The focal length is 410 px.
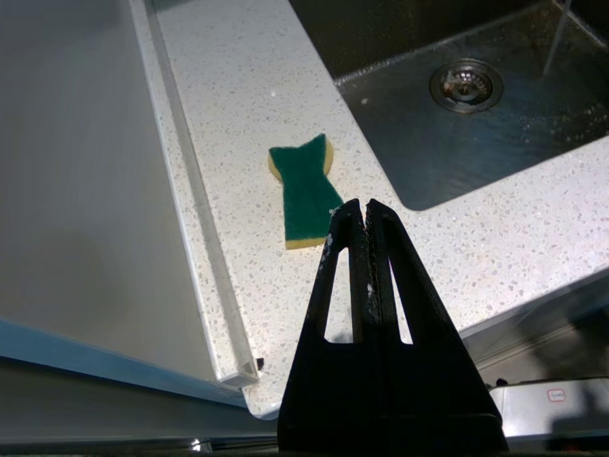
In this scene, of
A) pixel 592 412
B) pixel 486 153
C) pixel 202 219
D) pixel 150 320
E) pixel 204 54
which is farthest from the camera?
pixel 592 412

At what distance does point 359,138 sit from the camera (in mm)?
390

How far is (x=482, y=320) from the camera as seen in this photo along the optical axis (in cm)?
28.9

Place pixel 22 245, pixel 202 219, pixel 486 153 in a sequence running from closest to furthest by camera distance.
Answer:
pixel 22 245
pixel 202 219
pixel 486 153

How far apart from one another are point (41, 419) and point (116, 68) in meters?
0.262

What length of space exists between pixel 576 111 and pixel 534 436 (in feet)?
1.883

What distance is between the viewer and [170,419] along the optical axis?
251 mm

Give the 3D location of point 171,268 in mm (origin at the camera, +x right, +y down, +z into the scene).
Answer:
(-84, 26, 269)

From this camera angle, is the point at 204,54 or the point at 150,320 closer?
the point at 150,320

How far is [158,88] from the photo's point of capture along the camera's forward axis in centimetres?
39.5

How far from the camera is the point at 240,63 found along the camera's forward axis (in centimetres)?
46.2

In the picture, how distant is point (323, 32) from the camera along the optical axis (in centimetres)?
63.2

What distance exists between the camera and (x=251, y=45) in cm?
47.4

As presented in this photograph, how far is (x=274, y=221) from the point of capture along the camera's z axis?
0.361 m

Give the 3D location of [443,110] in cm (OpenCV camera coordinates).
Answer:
(22.5, -19.2, 65.7)

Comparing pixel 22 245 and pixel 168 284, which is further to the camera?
pixel 168 284

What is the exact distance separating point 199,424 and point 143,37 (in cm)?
37.2

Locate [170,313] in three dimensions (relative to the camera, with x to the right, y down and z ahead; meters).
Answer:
(-0.075, 0.049, 0.238)

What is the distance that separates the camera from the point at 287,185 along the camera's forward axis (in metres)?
0.349

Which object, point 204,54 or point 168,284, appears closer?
point 168,284

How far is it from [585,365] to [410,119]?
780 millimetres

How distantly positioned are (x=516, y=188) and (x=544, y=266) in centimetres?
7.2

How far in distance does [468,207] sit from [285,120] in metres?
0.195
